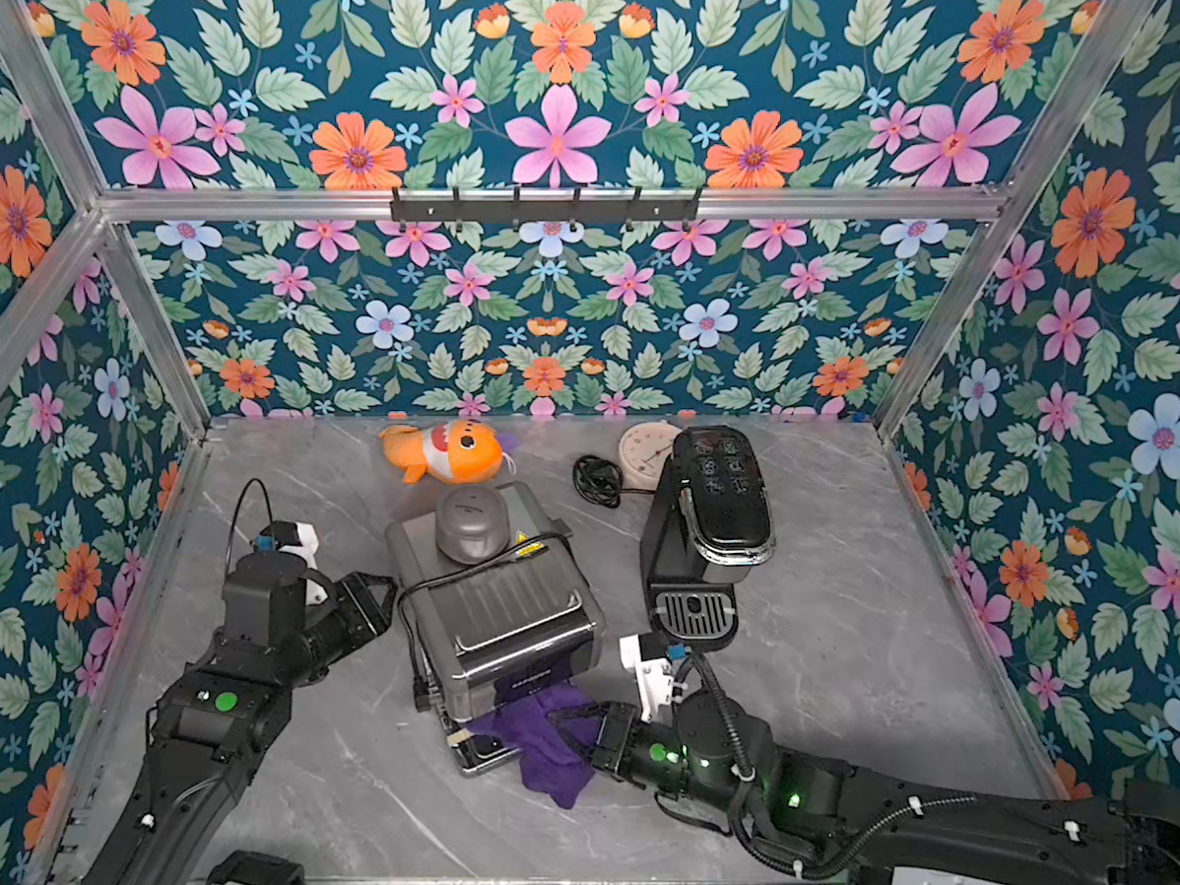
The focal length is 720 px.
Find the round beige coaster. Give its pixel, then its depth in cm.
(644, 448), 115.4 cm
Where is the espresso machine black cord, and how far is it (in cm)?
(567, 551), 76.0 cm
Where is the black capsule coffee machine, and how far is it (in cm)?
(707, 514), 82.0 cm
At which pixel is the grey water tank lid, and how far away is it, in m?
(472, 519), 0.705 m
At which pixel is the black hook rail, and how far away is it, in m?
(455, 211), 0.935 m
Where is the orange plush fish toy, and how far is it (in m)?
(461, 451), 1.067 m
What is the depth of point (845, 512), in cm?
111.2
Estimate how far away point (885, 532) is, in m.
1.087
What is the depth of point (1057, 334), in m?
0.893
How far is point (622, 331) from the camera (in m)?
1.131
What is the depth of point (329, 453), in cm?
119.7
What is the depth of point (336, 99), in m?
0.850
